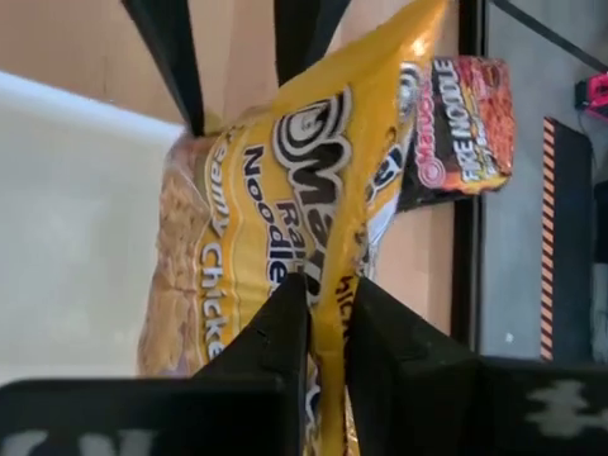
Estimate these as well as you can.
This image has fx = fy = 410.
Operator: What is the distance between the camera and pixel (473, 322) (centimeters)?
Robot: About 38.6 centimeters from the camera.
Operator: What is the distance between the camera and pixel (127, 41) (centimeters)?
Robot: About 23.7 centimeters from the camera.
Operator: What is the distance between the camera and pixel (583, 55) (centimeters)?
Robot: About 256.6 centimeters from the camera.
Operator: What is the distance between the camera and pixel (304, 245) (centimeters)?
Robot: About 10.1 centimeters from the camera.
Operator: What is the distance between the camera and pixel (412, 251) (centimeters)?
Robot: About 36.7 centimeters from the camera.
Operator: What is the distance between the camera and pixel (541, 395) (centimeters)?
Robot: About 3.7 centimeters from the camera.
